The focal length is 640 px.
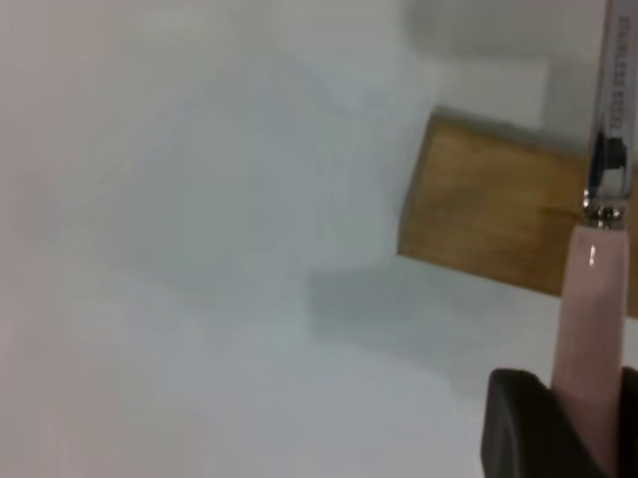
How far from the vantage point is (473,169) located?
15.2cm

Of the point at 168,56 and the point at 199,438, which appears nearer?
the point at 168,56

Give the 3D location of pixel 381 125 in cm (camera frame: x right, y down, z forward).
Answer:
(1.7, -3.1, 17.5)

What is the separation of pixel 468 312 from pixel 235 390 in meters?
0.078

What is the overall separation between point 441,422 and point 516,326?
0.130 ft

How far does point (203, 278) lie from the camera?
0.644ft

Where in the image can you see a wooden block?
(495, 216)

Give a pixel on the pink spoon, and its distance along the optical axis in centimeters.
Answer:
(593, 332), 11.4 centimeters

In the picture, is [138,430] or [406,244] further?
[138,430]

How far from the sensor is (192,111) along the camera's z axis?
18.0cm

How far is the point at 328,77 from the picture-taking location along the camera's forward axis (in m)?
0.172

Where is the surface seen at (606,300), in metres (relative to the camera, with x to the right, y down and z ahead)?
(0.051, 0.011, 0.116)

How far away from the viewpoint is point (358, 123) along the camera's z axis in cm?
17.5

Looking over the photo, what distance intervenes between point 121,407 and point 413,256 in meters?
0.117

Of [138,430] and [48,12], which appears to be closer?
[48,12]

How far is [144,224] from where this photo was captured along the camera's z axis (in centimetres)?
19.3

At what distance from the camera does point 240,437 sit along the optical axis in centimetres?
21.2

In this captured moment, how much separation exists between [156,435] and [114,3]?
137 mm

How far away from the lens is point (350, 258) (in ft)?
0.617
